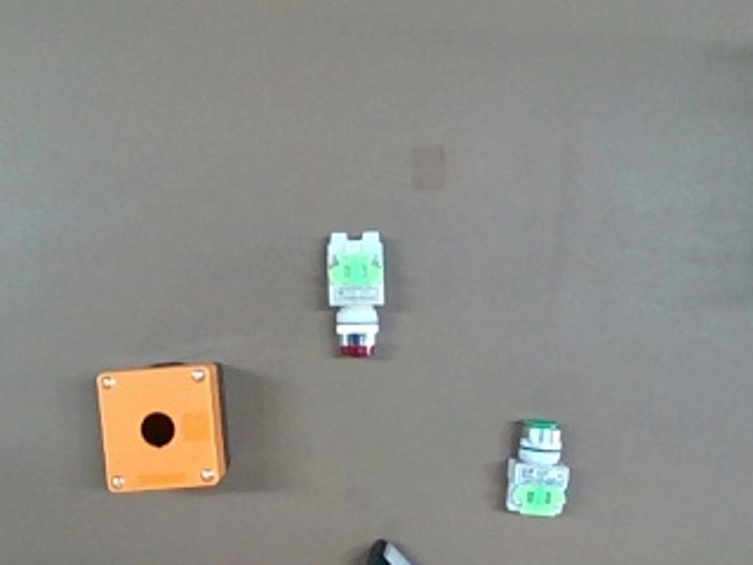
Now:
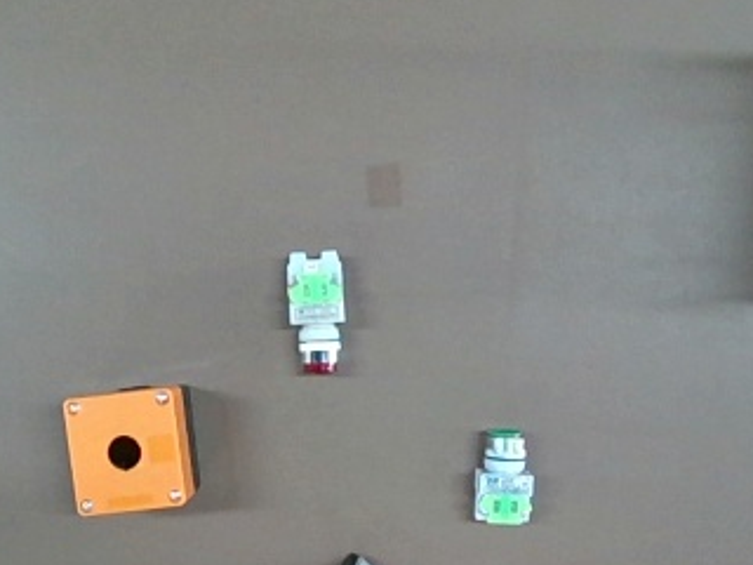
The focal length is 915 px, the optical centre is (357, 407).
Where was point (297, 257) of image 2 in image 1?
[338, 237]
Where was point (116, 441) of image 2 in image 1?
[150, 418]
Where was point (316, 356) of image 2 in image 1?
[353, 339]
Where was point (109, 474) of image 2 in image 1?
[141, 451]
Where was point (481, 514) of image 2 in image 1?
[513, 504]
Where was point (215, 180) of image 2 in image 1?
[257, 155]
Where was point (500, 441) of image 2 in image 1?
[535, 431]
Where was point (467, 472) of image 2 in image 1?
[500, 461]
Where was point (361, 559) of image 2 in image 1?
[390, 545]
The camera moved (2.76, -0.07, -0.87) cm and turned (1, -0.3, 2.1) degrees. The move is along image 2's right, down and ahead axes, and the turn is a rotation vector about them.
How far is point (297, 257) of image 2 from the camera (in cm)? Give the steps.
Match in image 1: (338, 237)
Lens distortion: small
Without the rotation = (338, 237) rotated by (-1, 0.3, -2.1) degrees = (337, 254)
Disparity in x = 337 - 297 = 40 px
Pixels from centre = 337 - 357 = -20 px
Depth = (focal length * move right - pixels from centre * move ahead) / disparity = (915 * 2.76 - (-20) * (-0.87)) / 40 = (2525.4 - 17.4) / 40 = 2508 / 40 = 62.7 cm
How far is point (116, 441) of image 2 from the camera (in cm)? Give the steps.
Match in image 1: (150, 418)
Lens distortion: small
Without the rotation = (150, 418) rotated by (-1, 0.3, -2.1) degrees = (156, 441)
Disparity in x = 156 - 116 = 40 px
Pixels from centre = 156 - 357 = -201 px
Depth = (focal length * move right - pixels from centre * move ahead) / disparity = (915 * 2.76 - (-201) * (-0.87)) / 40 = (2525.4 - 174.87) / 40 = 2350.53 / 40 = 58.8 cm
